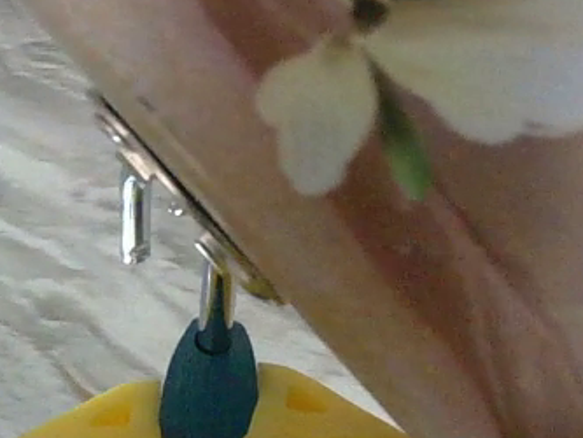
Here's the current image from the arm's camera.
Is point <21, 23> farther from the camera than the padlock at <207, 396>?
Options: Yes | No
Yes
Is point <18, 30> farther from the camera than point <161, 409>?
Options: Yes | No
Yes
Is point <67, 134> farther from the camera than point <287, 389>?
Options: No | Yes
Yes
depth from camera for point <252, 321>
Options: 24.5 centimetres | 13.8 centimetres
13.8 centimetres
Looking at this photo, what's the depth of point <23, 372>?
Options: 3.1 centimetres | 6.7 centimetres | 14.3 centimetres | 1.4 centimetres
14.3 centimetres
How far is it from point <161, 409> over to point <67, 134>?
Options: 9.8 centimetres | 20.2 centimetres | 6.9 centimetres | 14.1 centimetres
6.9 centimetres
